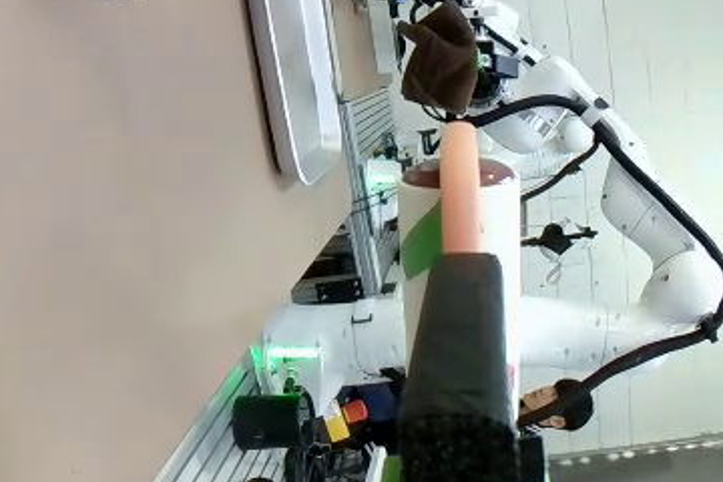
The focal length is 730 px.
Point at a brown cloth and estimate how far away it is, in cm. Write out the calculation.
Pixel: (438, 77)
Edges: (435, 11), (442, 109)
Size in pixels = sqrt((442 - 435)^2 + (109 - 11)^2) = 98 px
Actual size ≈ 13.2 cm
Depth = focal length * actual size / size in pixels = 730 * 13.2 / 98 = 98.3 cm
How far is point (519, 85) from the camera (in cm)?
114.2
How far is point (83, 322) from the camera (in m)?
0.414
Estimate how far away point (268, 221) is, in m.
0.799
